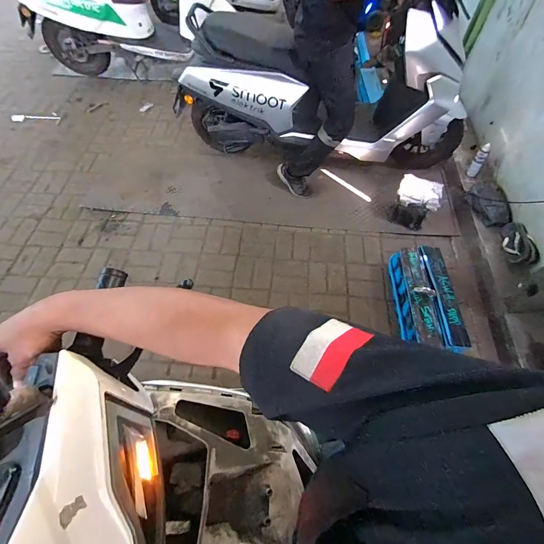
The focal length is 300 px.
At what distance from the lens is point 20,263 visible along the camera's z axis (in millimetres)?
1796

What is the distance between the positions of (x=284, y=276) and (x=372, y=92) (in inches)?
71.85

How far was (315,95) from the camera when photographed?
5.460ft

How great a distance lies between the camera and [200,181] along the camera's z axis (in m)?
2.030

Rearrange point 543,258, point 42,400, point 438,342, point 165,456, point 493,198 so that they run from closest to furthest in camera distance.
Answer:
point 42,400 → point 165,456 → point 438,342 → point 543,258 → point 493,198

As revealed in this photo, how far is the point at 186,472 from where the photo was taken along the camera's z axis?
1.836 ft

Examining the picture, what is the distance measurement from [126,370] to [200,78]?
1.735m

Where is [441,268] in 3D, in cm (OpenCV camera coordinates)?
(82.5, -1.9, 145.4)

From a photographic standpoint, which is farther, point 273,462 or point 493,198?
point 493,198

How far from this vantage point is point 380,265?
1.690m

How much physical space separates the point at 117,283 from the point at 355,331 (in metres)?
0.339

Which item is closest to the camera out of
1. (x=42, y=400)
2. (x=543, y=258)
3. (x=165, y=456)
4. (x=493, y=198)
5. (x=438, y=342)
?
(x=42, y=400)

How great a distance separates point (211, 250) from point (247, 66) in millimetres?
1010

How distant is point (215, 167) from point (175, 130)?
67.7 centimetres

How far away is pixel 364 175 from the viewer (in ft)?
7.115

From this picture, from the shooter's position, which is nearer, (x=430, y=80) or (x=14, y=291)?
(x=430, y=80)

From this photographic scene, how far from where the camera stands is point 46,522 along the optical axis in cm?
29.3

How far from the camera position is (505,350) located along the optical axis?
143.1 cm

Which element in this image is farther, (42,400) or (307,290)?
(307,290)

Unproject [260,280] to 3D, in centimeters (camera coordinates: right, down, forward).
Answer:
(-6.1, 4.9, 175.8)

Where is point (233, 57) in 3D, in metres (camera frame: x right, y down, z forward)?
(-0.202, -1.121, 1.581)

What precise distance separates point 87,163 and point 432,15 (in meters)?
2.266

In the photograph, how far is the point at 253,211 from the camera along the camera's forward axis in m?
1.984
